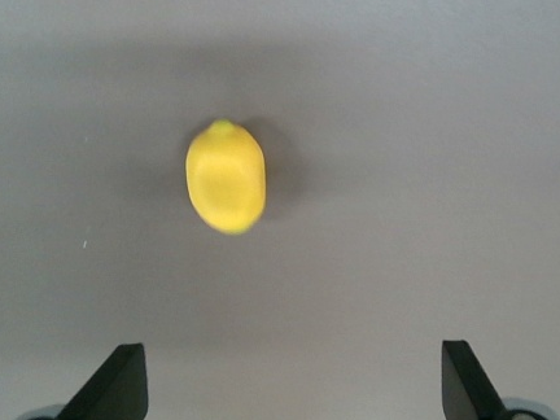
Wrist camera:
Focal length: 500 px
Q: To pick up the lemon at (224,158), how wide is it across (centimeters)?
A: Close to 6.0 cm.
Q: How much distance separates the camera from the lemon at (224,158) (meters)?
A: Roughly 0.374 m.
